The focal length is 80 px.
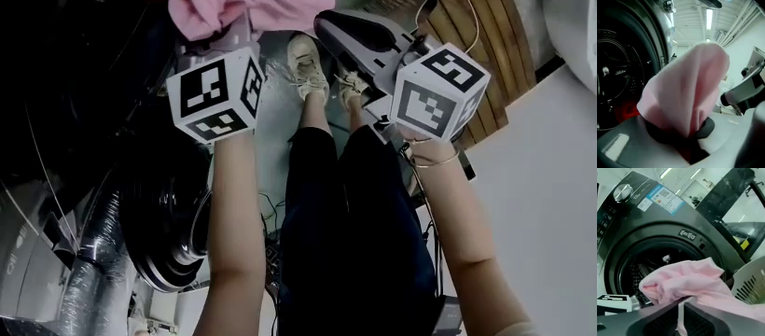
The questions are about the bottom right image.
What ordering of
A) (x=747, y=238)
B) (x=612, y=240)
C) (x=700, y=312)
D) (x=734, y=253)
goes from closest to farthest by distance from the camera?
(x=700, y=312) < (x=612, y=240) < (x=734, y=253) < (x=747, y=238)

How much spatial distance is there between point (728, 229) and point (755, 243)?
0.49 metres

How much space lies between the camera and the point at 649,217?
23.9 centimetres

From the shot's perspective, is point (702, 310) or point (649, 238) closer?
point (702, 310)

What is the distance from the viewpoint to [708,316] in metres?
0.06

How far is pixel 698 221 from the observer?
0.27m

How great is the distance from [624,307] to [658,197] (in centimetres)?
28.8

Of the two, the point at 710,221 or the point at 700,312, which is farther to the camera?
the point at 710,221

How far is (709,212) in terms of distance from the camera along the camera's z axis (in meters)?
0.41

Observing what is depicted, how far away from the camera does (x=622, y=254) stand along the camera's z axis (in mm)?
248

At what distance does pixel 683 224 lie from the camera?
0.26 metres

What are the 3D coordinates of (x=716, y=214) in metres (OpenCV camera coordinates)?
(0.186, -0.204, 0.414)

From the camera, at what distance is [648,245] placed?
26.3 cm

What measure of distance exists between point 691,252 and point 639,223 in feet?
0.63

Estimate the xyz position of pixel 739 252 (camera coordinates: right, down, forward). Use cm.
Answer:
(39.0, -0.4, 49.1)

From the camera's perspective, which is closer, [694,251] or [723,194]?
[694,251]

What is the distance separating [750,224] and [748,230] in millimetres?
94

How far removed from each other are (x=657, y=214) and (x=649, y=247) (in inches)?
4.16

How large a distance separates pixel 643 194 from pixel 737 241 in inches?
28.90

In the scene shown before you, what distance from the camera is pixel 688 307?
86 mm

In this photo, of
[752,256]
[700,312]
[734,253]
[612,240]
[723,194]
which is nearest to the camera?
[700,312]

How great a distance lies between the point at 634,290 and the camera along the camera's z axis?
360 millimetres

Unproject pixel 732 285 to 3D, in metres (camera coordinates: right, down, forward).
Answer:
(0.201, 0.126, 0.274)
